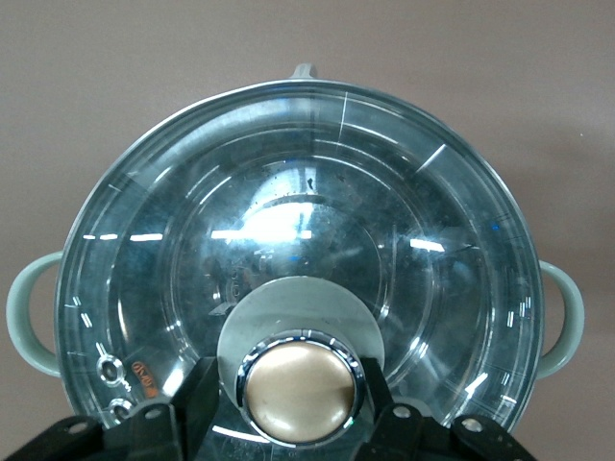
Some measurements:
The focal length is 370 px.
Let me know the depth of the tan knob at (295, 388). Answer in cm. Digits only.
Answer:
13.1
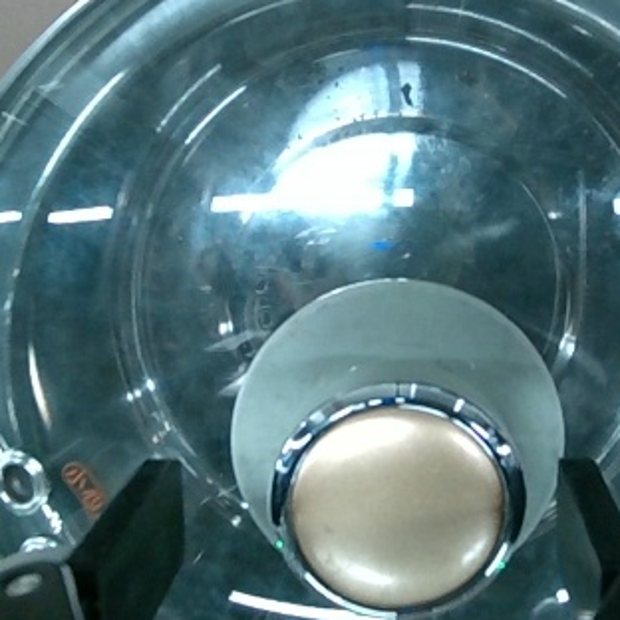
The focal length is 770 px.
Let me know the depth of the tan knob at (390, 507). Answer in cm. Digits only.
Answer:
13.5
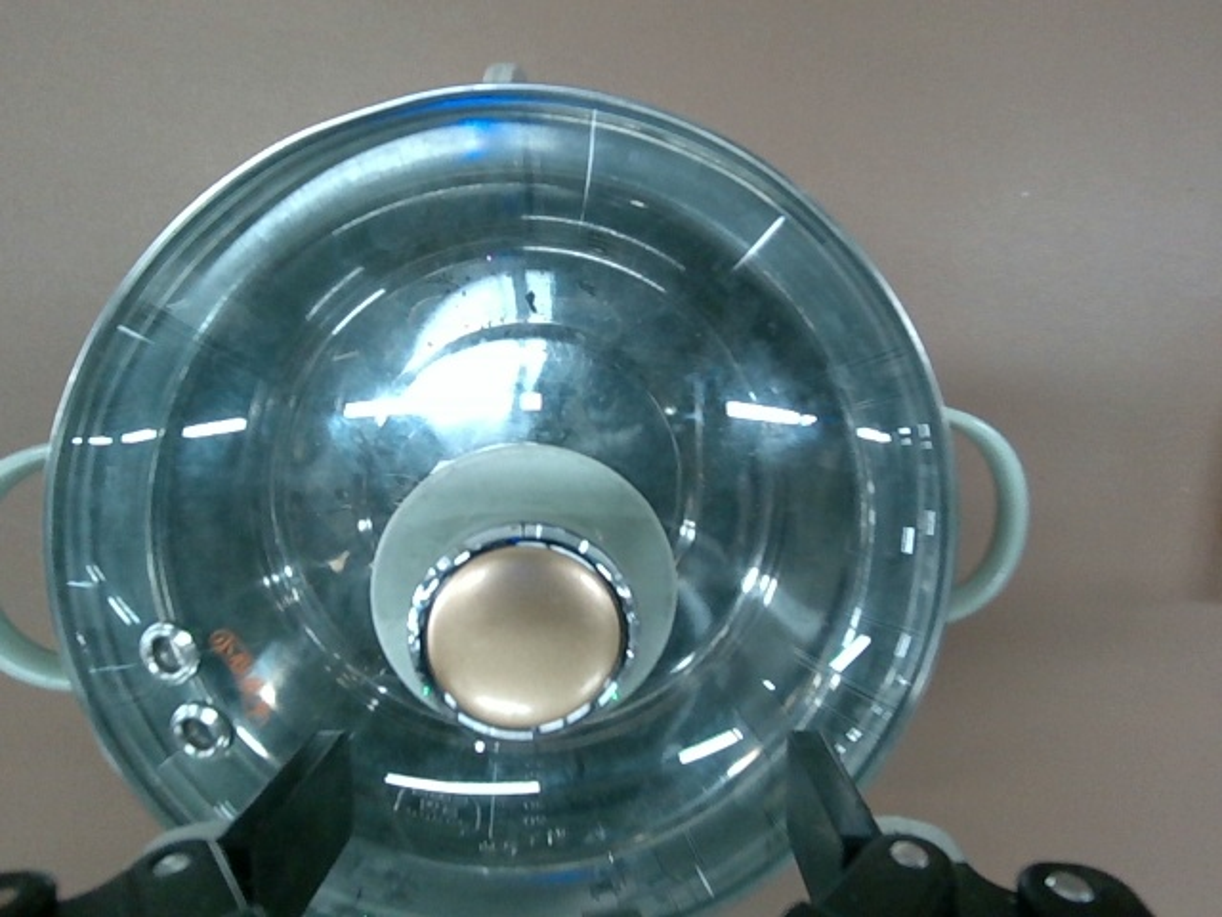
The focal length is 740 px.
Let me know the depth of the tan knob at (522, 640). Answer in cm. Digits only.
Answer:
14.4
